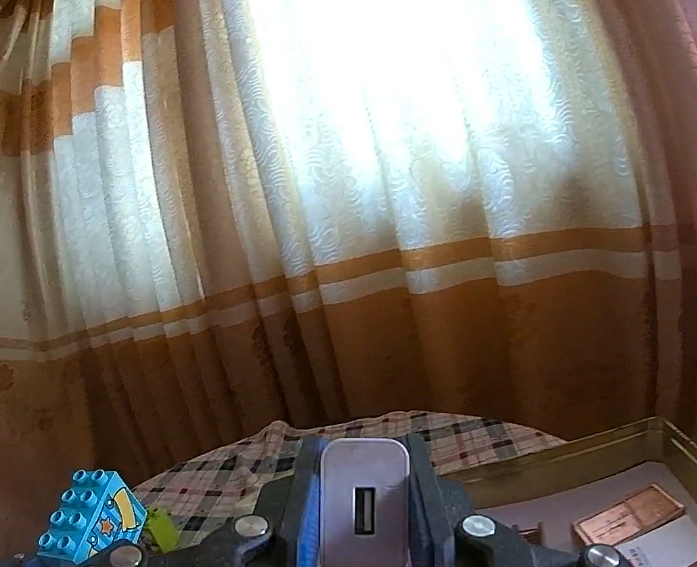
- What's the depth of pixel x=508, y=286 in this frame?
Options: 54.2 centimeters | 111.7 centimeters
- 54.2 centimeters
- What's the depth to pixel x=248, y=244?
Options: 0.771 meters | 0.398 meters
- 0.771 meters
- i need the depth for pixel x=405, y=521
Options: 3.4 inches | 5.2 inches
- 3.4 inches
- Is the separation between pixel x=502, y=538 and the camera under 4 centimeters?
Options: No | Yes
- No
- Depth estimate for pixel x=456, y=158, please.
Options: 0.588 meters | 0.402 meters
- 0.588 meters
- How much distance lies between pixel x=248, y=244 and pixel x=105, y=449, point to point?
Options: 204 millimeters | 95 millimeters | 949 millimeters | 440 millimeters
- 949 millimeters
